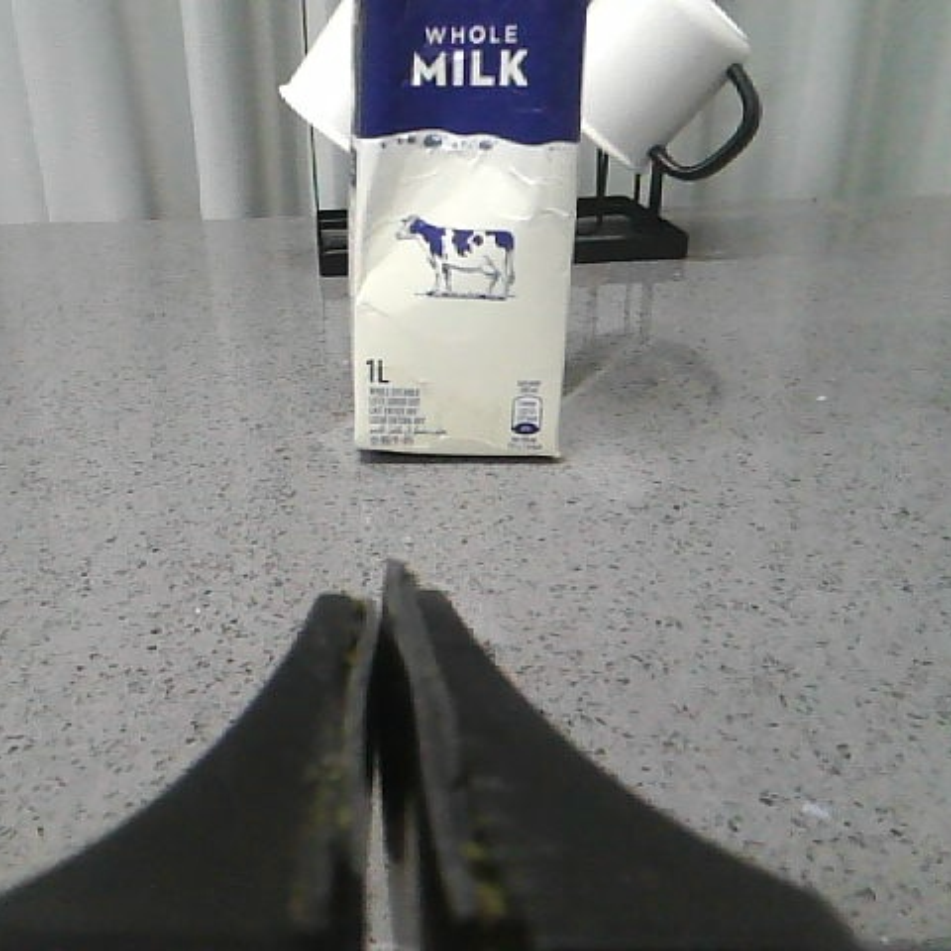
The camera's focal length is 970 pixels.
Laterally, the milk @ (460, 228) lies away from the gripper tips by 31 mm to the right.
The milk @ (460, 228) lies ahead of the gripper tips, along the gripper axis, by 219 mm.
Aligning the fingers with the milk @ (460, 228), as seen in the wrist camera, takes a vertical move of 24 mm up.
